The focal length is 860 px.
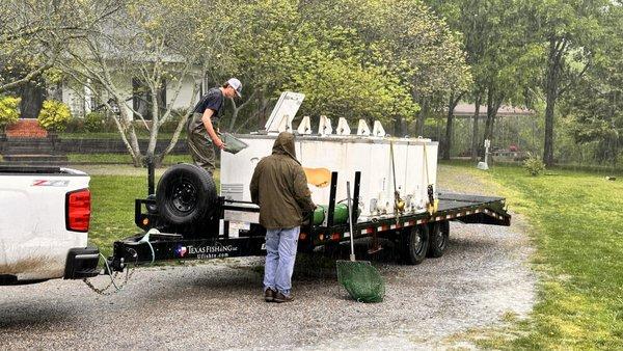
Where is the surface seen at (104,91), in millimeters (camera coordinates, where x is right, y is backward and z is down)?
(-8374, -34719, -3379)

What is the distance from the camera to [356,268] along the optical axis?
31.9 feet

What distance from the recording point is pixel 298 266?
12.1 metres

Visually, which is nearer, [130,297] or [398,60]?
[130,297]

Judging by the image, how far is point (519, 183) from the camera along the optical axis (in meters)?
33.9

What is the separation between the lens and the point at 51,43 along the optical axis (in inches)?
731

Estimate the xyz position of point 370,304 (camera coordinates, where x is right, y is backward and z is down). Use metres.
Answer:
(0.65, -9.57, 1.44)

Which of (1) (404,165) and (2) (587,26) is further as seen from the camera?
(2) (587,26)

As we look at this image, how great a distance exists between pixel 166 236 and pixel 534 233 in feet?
32.6

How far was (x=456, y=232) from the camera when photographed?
1681cm

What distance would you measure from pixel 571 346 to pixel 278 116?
4.67m

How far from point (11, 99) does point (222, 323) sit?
2835 cm

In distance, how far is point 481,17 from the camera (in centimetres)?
4650

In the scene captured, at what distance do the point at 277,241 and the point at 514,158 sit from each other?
48594 mm

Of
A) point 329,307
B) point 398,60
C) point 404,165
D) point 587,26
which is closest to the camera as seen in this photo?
point 329,307

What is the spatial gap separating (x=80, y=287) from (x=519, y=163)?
151ft

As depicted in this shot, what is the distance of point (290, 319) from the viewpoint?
8.70 meters

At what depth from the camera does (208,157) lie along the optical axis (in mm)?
10469

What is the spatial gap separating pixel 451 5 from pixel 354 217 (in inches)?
1431

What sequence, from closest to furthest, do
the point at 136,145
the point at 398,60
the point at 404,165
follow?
the point at 404,165 → the point at 136,145 → the point at 398,60

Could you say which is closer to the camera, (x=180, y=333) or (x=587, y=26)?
(x=180, y=333)

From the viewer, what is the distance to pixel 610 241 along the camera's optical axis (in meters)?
16.4

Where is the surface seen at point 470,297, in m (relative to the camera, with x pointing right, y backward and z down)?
(1.89, -10.20, 1.45)
